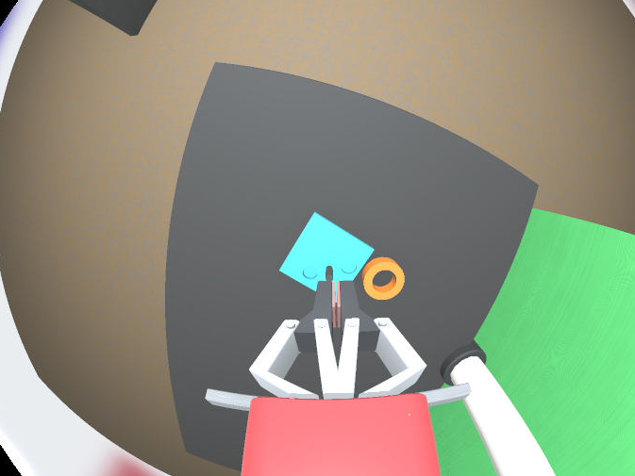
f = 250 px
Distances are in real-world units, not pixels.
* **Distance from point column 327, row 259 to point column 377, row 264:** 0.063 m
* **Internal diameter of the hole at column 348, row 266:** 0.020 m
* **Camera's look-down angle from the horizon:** 76 deg
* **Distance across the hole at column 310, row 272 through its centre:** 0.019 m
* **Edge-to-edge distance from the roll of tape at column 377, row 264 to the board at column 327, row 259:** 0.005 m
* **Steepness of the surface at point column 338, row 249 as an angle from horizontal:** 0 deg
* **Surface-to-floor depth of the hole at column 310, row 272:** 0.006 m
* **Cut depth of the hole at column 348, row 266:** 0.005 m
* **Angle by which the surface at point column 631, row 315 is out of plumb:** 0 deg
